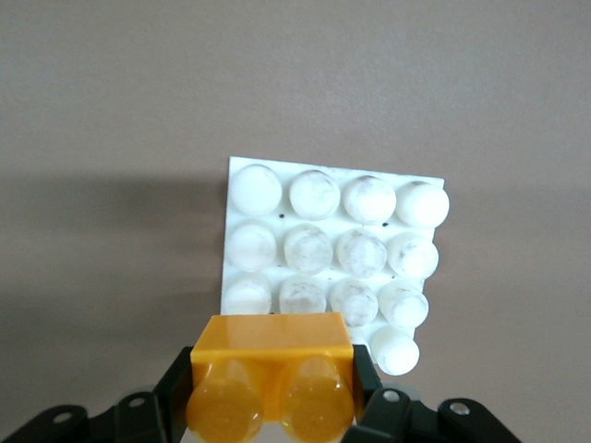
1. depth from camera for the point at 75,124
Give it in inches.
7.5 inches.
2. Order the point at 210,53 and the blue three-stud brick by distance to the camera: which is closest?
Not in frame.
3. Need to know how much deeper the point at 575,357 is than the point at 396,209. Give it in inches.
2.2 inches.
